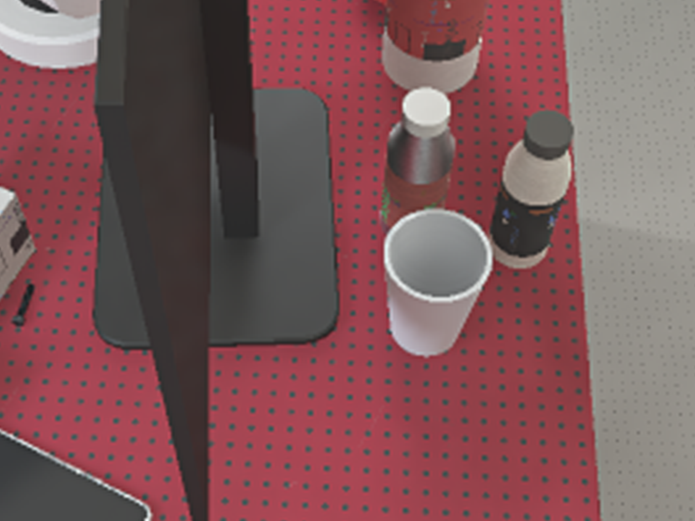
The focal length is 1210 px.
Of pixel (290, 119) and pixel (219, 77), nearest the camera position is pixel (219, 77).
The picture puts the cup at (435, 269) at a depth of 32.2 in.
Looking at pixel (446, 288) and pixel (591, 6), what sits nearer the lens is pixel (446, 288).
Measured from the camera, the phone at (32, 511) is 29.5 in away.
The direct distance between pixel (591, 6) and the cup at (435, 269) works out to 52.0 in.
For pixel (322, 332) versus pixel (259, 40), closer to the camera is pixel (322, 332).
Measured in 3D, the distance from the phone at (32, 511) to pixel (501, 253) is 14.2 in.
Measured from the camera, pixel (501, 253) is 33.7 in away.
